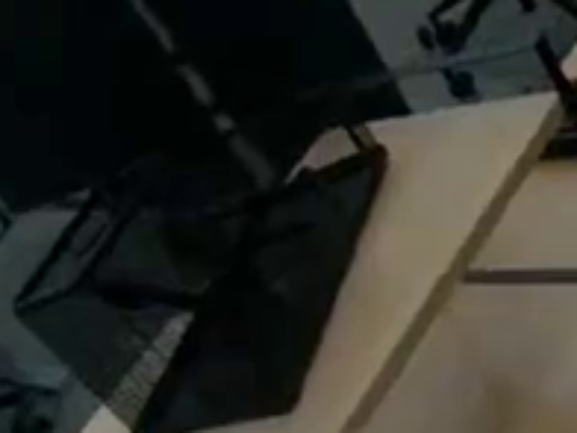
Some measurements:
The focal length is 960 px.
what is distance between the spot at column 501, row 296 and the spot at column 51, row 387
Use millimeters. 2250 millimeters
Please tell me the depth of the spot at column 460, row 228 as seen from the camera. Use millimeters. 491 millimeters
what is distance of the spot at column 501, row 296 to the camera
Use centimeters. 67.9 centimeters
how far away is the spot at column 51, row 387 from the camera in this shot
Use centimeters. 272.6 centimeters
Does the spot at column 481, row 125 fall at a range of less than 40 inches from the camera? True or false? True
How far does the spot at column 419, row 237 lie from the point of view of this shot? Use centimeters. 50.7 centimeters
